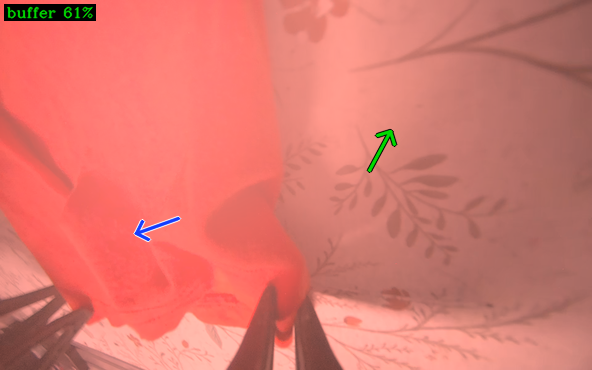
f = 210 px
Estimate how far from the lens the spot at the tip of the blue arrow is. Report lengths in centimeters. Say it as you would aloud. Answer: Ten centimetres
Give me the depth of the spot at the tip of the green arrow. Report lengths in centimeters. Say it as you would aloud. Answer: Six centimetres
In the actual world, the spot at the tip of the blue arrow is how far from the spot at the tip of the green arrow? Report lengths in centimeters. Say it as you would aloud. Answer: Eleven centimetres
